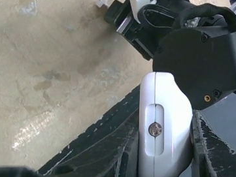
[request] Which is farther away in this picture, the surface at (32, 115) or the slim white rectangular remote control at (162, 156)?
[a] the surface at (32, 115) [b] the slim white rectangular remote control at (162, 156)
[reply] [a] the surface at (32, 115)
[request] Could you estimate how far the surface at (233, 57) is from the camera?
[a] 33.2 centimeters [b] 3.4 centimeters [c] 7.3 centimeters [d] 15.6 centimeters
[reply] [d] 15.6 centimeters
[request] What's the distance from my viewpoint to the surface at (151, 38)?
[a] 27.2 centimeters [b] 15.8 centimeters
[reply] [a] 27.2 centimeters
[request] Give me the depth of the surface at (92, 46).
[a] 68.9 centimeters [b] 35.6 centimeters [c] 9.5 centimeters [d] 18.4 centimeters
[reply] [b] 35.6 centimeters
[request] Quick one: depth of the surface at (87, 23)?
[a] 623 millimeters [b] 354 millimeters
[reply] [b] 354 millimeters
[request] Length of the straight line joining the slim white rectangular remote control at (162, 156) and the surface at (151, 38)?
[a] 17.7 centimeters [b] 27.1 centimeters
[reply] [a] 17.7 centimeters
